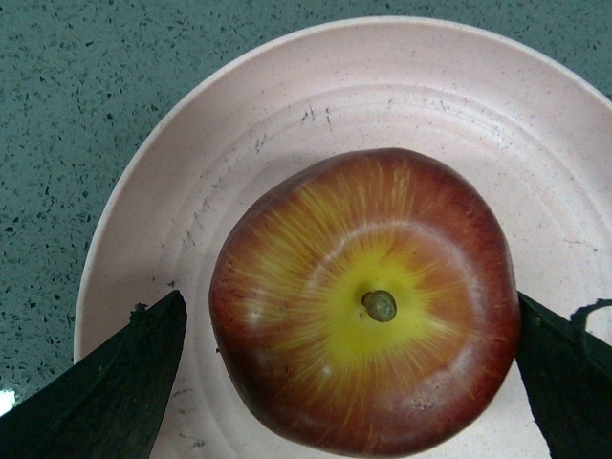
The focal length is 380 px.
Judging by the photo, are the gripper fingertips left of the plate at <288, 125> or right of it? right
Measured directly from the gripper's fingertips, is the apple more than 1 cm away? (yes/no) yes
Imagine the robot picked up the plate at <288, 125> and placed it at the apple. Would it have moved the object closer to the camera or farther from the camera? closer
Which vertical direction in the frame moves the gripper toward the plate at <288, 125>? up
